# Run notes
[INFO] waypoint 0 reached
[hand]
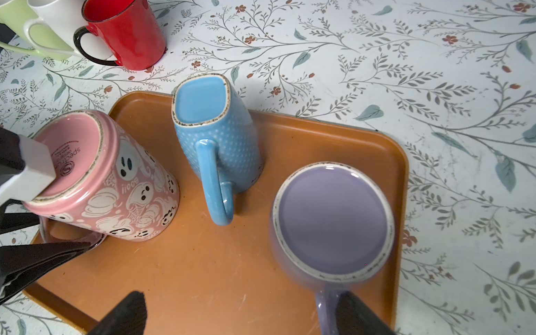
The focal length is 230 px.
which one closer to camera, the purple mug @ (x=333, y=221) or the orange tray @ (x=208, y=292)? the purple mug
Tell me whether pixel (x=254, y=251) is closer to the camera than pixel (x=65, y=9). yes
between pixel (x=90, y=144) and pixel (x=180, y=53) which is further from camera pixel (x=180, y=53)
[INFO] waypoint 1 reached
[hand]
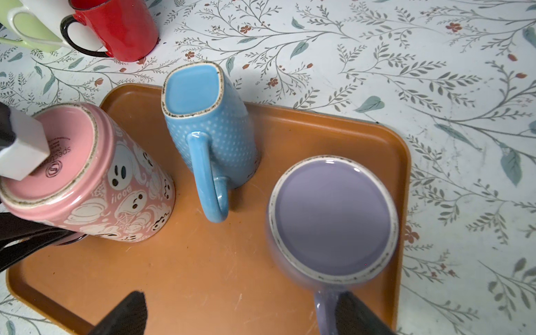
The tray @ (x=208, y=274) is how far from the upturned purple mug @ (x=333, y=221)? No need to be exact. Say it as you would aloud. one hundred thirty-seven millimetres
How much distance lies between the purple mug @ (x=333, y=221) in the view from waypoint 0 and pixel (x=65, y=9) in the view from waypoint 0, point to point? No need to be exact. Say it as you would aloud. four hundred twenty-seven millimetres
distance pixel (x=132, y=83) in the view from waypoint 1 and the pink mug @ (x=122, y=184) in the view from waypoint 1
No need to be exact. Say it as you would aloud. two hundred nine millimetres
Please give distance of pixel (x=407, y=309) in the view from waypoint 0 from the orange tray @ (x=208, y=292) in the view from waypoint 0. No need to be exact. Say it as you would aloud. one hundred seventy-four millimetres
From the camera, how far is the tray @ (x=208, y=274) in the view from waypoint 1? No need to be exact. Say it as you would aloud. two hundred eighteen millimetres
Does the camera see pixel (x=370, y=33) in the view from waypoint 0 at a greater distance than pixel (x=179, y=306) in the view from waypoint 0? yes
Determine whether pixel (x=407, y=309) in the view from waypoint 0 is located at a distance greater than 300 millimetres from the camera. no
